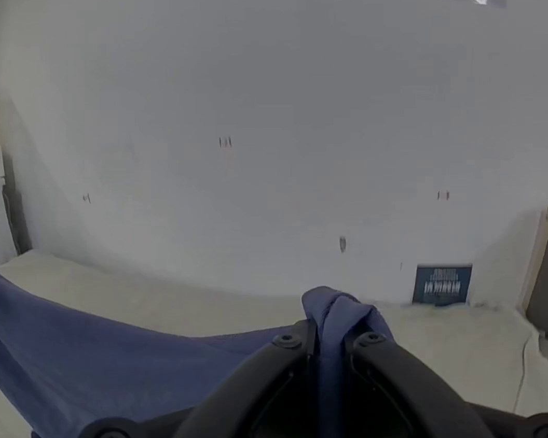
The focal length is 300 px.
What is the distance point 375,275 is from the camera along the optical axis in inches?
31.92

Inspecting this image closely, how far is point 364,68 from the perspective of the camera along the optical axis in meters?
0.648

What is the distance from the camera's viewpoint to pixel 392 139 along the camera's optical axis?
0.685 m

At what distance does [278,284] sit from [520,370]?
2.295ft

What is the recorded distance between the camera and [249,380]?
0.071 m

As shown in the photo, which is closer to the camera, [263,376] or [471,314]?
[263,376]

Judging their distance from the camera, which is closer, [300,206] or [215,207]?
[300,206]

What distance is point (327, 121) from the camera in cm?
71.6

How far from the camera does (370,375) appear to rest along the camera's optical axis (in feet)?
0.237

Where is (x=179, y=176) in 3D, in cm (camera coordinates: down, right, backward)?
(-12.5, -29.3, -88.2)

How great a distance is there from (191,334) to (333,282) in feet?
1.403

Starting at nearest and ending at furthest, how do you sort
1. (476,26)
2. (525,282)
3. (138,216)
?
(476,26)
(525,282)
(138,216)

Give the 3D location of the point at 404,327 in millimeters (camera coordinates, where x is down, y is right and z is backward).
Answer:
(290, 324, -679)

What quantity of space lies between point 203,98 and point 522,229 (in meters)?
1.007

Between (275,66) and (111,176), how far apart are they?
0.687m

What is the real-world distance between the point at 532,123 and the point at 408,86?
1.232 feet

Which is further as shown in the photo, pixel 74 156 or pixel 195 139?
pixel 74 156

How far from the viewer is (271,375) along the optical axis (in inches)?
2.86

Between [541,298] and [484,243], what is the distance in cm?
23.5

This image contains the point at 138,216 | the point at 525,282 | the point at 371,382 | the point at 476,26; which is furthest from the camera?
the point at 138,216

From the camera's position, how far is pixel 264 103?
74.6 cm

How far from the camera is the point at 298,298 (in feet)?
2.875

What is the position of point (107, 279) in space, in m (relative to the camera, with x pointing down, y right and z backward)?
(0.225, -0.615, -0.975)
